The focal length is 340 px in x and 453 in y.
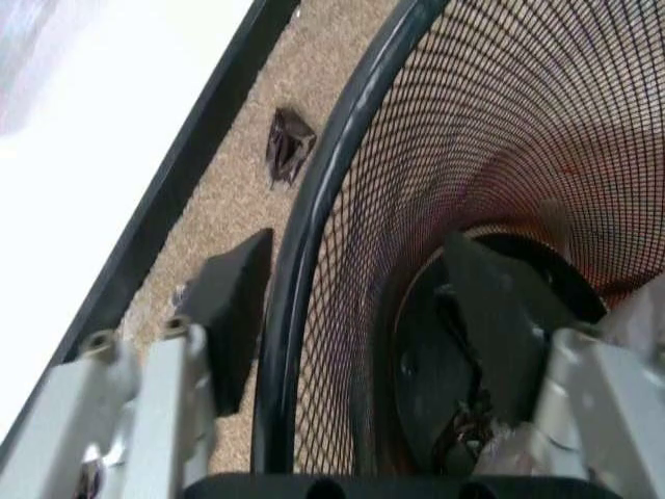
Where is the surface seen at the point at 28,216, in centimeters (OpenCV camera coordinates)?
(-21.7, -2.0, 24.0)

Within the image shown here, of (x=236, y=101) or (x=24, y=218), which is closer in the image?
(x=24, y=218)

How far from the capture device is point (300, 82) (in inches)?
14.47

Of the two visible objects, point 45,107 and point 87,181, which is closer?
point 45,107

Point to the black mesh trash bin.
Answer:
[436,239]

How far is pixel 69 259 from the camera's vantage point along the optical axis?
285 mm

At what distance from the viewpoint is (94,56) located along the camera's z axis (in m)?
0.23

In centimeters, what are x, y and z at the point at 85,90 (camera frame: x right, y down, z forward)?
(-17.2, -8.5, 23.4)

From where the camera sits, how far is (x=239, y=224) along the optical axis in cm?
35.5

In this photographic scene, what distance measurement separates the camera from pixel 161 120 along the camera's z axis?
0.30 meters

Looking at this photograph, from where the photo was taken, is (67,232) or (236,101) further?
(236,101)

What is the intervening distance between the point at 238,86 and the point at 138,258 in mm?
169

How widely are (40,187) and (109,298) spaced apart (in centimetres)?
12.3

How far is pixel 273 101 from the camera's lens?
1.210 feet

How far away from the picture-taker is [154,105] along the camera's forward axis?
0.936ft

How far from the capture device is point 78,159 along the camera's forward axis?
0.25 metres

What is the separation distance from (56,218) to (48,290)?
0.06m
